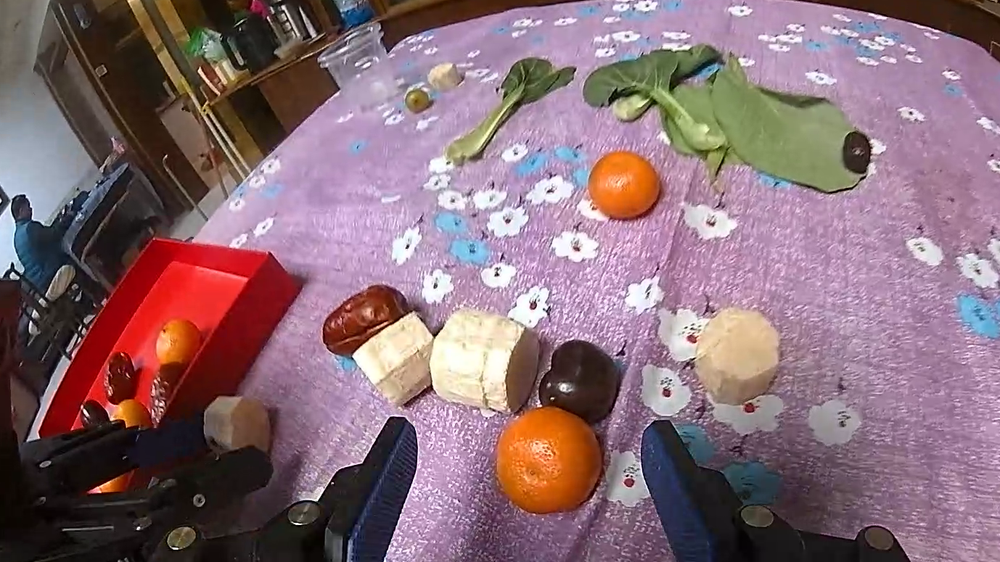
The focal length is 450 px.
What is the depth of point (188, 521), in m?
0.114
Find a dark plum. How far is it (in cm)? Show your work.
Location: (578, 379)
Opposite edges: (549, 367), (618, 395)
Apparent span = √((618 − 549)² + (395 − 367)²) = 74 px
True span ≈ 2.5 cm
Distance from the camera = focal length × true span / apparent span = 450 × 2.5 / 74 = 15.2 cm
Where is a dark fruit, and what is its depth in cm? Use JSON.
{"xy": [857, 149], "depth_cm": 18.2}
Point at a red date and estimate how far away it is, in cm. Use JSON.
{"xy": [362, 312], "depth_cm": 18.6}
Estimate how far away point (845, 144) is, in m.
0.189
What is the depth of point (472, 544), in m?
0.135
